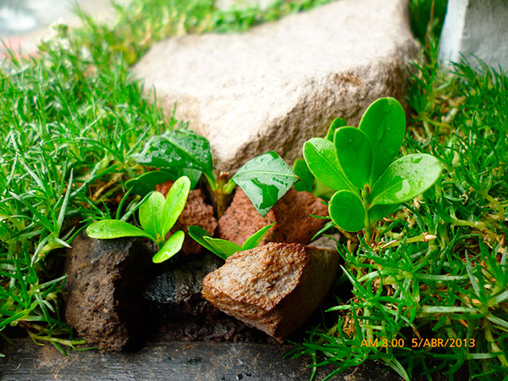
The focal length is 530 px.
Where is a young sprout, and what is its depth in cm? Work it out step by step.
Pixel: (151, 221)
Opposite edges: (91, 237), (184, 205)
Span in pixels = sqrt((184 - 91)**2 + (237 - 205)**2) = 98 px
True span ~ 5.0 cm
Depth = focal length * true span / span in pixels = 530 * 5.0 / 98 = 27.0 cm
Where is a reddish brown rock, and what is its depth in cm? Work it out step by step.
Pixel: (273, 285)
Opposite edges: (205, 297), (335, 273)
Span in pixels = sqrt((335 - 205)**2 + (297 - 273)**2) = 132 px
True span ~ 6.1 cm
Depth = focal length * true span / span in pixels = 530 * 6.1 / 132 = 24.5 cm
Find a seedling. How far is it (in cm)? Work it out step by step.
Pixel: (198, 159)
Opposite edges: (146, 146), (288, 190)
Span in pixels = sqrt((288 - 146)**2 + (190 - 146)**2) = 149 px
True span ~ 7.9 cm
Depth = focal length * true span / span in pixels = 530 * 7.9 / 149 = 28.1 cm
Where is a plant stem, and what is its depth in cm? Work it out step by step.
Pixel: (367, 217)
Opposite edges: (366, 185), (369, 243)
Span in pixels = sqrt((369 - 366)**2 + (243 - 185)**2) = 58 px
True span ~ 2.8 cm
Depth = focal length * true span / span in pixels = 530 * 2.8 / 58 = 25.6 cm
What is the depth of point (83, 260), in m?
0.267
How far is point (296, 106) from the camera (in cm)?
31.2
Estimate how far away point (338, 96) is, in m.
0.318
